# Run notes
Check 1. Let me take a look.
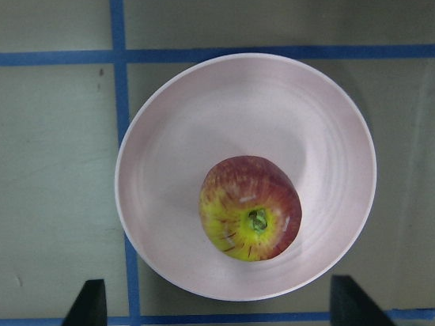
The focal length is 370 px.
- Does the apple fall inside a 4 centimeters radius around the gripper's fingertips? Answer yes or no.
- no
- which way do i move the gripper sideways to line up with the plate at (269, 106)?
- right
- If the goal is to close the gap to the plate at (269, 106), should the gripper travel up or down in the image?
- up
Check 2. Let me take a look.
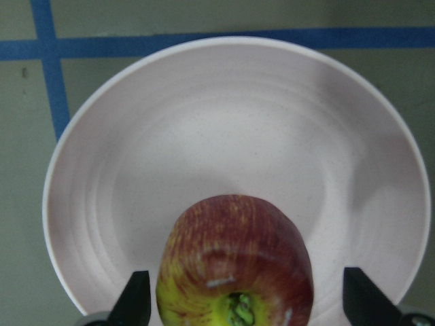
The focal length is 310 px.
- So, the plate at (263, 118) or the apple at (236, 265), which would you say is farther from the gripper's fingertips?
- the plate
